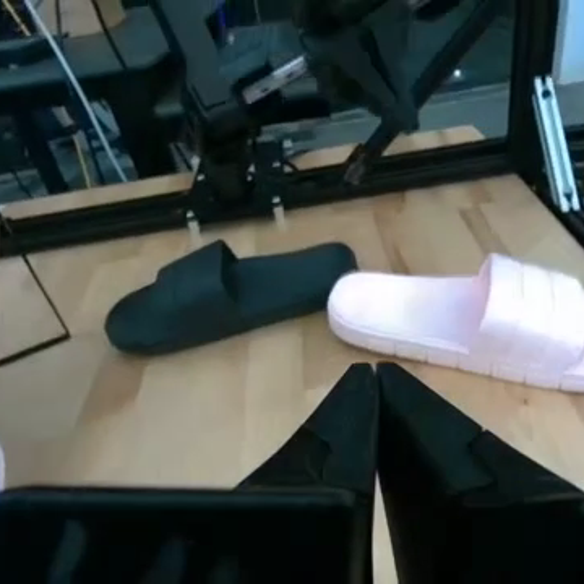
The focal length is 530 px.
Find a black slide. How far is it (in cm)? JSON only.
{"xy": [229, 296], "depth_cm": 45.5}
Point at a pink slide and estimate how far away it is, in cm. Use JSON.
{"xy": [495, 322], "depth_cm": 37.1}
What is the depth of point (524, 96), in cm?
59.9
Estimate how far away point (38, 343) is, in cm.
51.8
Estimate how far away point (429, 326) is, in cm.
41.8
